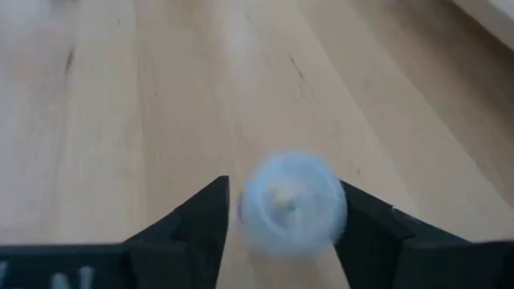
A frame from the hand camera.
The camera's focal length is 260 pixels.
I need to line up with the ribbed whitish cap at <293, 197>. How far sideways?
0.3cm to the right
